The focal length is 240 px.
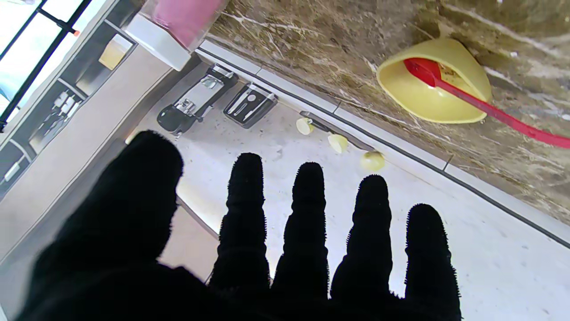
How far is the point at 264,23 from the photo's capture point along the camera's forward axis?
1.208ft

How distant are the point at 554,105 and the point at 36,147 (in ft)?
3.658

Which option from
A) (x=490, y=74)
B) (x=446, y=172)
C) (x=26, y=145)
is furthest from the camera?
(x=26, y=145)

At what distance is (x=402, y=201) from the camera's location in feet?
1.343

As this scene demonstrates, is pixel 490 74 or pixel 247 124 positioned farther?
pixel 247 124

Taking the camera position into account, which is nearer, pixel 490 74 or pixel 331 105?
pixel 490 74

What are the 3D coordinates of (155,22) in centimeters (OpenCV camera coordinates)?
(-17.4, -18.5, 31.5)

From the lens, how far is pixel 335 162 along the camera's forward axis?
0.471 m

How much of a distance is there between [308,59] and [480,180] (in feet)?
1.132

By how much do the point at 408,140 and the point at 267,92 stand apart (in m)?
0.332

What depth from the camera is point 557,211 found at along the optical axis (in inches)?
13.51

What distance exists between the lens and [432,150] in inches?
16.87

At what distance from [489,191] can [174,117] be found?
2.202 feet

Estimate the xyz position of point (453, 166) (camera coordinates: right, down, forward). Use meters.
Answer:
(0.283, 0.005, 0.416)

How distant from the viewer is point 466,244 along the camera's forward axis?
1.183 feet

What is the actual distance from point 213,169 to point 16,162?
68.3cm

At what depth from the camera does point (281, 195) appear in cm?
46.6

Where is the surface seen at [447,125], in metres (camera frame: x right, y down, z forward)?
(0.215, -0.053, 0.328)

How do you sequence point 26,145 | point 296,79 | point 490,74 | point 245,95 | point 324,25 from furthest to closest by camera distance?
point 26,145 > point 245,95 > point 296,79 > point 324,25 > point 490,74

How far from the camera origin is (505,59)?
18.9 centimetres

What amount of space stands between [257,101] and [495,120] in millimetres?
452

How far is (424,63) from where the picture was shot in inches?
8.66

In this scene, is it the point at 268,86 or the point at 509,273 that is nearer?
the point at 509,273
